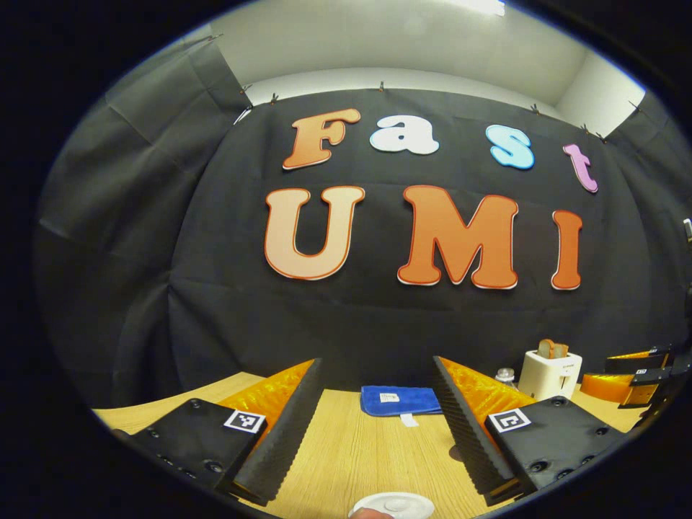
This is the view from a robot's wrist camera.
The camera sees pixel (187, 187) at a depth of 641 mm.
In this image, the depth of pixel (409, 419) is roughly 400 mm.
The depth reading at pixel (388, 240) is 601 mm.
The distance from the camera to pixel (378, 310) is 585 mm.
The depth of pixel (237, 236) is 660 mm.
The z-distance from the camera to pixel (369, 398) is 503 mm.
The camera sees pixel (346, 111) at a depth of 760 mm.
